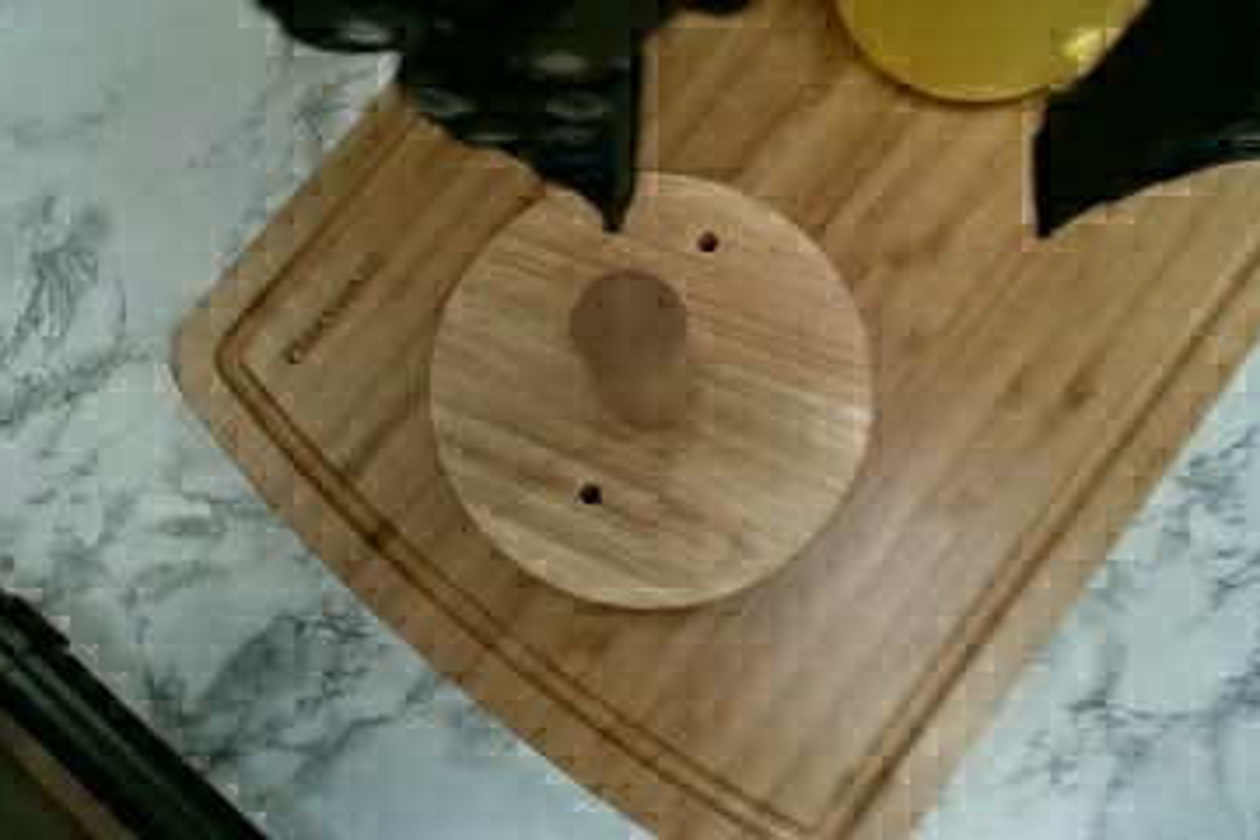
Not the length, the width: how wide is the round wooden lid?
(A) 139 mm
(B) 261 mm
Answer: (A)
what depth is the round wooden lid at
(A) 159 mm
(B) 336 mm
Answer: (B)
